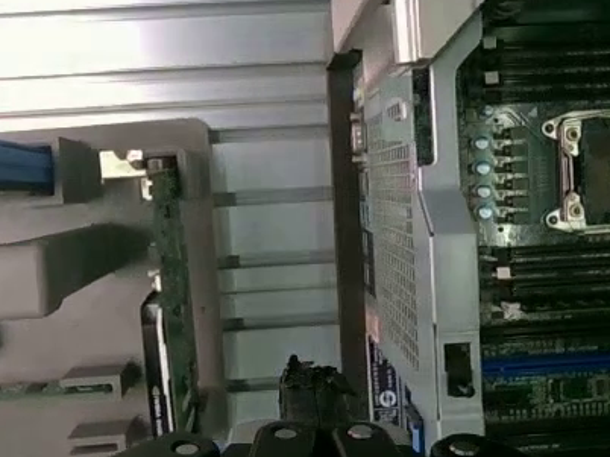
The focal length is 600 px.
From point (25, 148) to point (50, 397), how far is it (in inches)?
5.88

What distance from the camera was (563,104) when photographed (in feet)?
1.20

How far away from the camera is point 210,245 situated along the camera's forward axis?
1.223 feet

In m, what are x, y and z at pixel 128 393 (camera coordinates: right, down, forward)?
(-0.111, 0.103, 0.373)

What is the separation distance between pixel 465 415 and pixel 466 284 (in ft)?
0.16

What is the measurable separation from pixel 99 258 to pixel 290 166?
0.423 ft

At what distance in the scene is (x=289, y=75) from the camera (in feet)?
1.22

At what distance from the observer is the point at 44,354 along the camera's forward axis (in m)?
0.37

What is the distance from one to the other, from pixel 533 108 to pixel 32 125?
31.0 centimetres

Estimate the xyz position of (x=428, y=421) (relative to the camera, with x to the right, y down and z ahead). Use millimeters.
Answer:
(47, 74, 234)

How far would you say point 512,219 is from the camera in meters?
0.37

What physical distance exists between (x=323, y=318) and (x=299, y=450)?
285 mm

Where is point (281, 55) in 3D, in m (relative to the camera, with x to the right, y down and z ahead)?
(-0.015, -0.109, 0.372)

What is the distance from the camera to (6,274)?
227mm

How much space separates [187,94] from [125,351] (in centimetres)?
16.6

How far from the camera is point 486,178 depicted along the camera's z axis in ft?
1.20

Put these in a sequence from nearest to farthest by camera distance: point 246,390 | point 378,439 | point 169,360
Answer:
point 378,439 < point 169,360 < point 246,390

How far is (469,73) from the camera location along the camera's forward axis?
1.169 feet

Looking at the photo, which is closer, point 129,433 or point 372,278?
point 372,278

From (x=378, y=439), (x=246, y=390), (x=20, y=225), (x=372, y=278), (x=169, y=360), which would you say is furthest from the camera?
(x=246, y=390)

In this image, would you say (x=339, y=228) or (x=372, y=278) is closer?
(x=372, y=278)

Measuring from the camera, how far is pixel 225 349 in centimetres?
38.5
